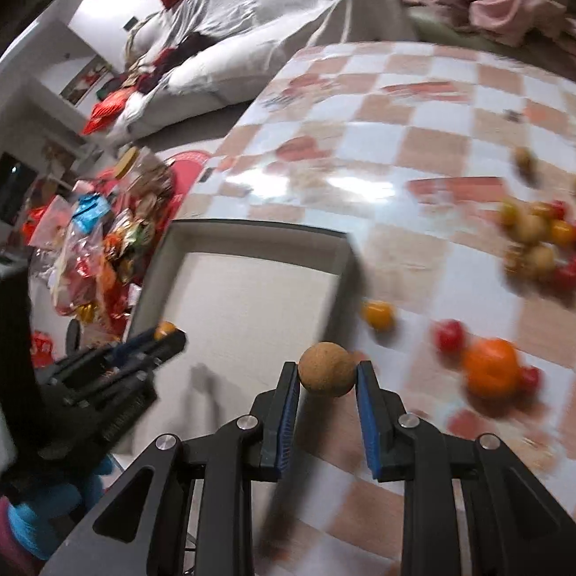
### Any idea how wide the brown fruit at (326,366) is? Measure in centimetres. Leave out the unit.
2.4

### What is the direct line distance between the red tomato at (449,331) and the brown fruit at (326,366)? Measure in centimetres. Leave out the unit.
9.2

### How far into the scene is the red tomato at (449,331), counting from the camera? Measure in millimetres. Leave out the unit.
159

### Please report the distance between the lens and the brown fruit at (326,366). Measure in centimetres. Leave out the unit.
11.1

